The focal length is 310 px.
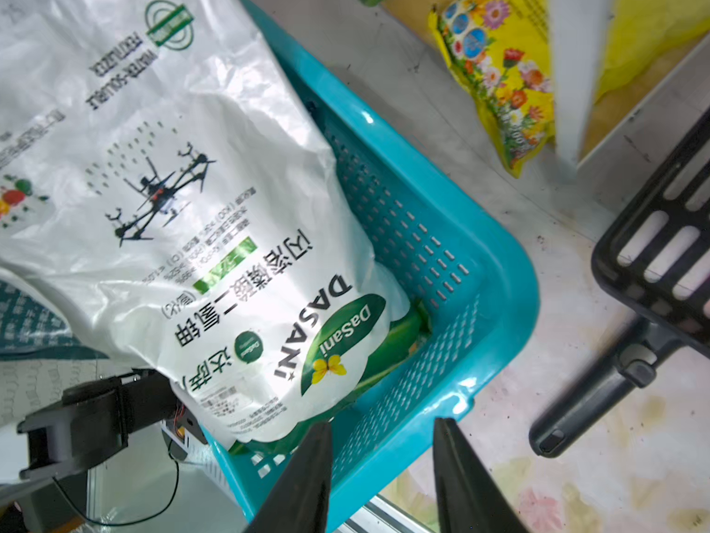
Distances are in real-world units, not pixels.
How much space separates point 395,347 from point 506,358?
9.9 centimetres

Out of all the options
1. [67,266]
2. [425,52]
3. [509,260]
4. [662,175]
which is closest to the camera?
[509,260]

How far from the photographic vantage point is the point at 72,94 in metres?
0.17

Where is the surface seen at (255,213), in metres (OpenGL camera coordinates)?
(-0.058, 0.030, -0.190)

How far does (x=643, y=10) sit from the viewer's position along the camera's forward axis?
0.427 feet

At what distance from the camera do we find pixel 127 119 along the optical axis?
0.18 metres

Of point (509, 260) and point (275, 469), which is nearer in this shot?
point (509, 260)

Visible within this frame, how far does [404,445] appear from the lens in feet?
0.52

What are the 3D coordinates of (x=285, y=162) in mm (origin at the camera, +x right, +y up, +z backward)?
(-43, 61, -198)

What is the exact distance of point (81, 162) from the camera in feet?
0.58

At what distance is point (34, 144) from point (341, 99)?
15.9 cm

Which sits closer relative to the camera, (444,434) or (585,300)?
(444,434)

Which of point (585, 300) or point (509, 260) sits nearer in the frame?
point (509, 260)

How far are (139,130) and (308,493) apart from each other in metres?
0.20

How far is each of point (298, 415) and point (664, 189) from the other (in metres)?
0.26

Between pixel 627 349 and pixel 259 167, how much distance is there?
9.31 inches

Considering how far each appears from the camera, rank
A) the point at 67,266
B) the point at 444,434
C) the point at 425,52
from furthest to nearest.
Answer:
the point at 425,52 > the point at 67,266 > the point at 444,434

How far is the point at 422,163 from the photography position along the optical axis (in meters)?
0.15

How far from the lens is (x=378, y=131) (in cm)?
16.3

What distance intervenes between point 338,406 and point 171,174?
17.1cm

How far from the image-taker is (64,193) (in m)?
0.18

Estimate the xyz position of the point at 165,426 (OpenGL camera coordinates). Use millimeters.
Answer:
(-302, -238, -532)

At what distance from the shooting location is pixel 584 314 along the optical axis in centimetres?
19.6
